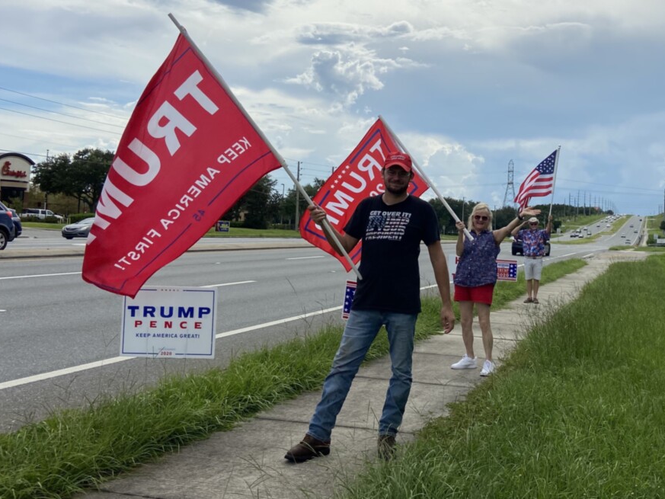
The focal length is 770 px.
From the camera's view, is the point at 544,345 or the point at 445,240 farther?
the point at 445,240

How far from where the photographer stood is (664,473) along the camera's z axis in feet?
13.1

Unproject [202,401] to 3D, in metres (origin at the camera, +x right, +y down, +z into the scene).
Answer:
(-0.91, 1.05, 5.35)

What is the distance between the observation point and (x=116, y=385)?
21.7 feet

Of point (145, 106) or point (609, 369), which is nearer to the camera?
point (145, 106)

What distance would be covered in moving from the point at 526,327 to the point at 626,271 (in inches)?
591

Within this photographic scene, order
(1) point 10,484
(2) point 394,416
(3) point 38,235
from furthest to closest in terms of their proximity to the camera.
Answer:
(3) point 38,235 > (2) point 394,416 > (1) point 10,484

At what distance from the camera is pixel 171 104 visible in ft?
16.2

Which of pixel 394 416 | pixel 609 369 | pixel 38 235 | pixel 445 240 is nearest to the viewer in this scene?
pixel 394 416

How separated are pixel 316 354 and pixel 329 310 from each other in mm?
5818

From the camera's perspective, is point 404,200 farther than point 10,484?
Yes

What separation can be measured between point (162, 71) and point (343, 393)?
236 cm

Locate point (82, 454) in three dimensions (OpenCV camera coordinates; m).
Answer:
(-1.31, 1.08, 4.05)

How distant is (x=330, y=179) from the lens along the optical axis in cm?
820

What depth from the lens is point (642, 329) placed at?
28.5 ft

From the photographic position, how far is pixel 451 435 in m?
4.92

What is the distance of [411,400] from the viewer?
617 centimetres

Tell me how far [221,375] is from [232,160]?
1.93 m

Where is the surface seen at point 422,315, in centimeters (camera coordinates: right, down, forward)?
(128, 94, 1100)

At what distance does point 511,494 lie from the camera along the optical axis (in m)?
3.52

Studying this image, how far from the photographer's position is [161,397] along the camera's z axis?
532cm

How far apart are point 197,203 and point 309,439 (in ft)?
5.31

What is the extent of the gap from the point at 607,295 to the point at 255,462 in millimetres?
9930
